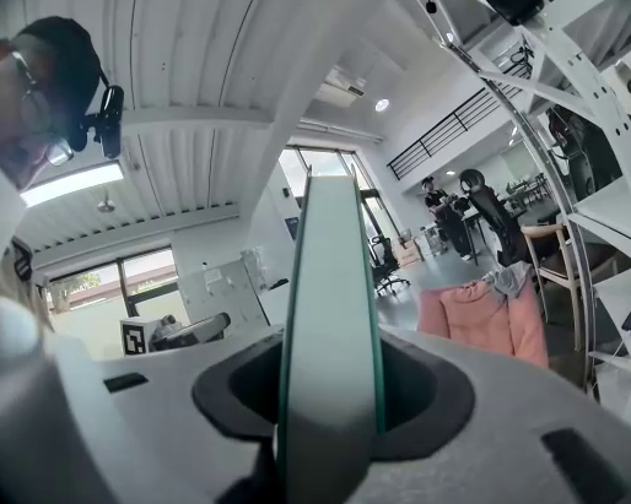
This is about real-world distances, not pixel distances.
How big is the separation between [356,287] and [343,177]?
0.231 feet

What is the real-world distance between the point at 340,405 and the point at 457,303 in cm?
97.4

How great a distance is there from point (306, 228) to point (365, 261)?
0.04 metres

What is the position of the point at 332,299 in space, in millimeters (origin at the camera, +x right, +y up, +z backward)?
(8, -24, -90)

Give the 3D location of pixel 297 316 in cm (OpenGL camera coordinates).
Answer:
(-0.9, -3.1, -8.7)

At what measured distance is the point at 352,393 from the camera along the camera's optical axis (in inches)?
2.90

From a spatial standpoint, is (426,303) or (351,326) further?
(426,303)

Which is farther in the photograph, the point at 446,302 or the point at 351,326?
the point at 446,302

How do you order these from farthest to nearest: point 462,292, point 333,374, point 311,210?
point 462,292 > point 311,210 > point 333,374

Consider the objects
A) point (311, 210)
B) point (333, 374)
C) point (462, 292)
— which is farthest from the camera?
point (462, 292)

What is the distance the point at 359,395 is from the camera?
0.07 meters

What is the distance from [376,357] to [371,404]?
22mm

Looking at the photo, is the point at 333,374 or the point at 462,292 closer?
the point at 333,374

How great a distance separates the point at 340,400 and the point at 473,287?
0.99 meters

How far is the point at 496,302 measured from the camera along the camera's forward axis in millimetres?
605

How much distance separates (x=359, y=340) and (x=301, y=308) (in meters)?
0.03

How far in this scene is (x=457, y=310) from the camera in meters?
0.74

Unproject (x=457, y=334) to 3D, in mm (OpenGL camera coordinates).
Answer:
(654, -402, -695)

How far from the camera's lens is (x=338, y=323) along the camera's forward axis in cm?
8.6

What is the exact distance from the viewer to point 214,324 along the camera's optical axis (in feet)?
0.93

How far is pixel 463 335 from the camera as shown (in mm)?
667

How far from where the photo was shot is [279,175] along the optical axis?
126.89 inches

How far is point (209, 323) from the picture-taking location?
0.907 ft
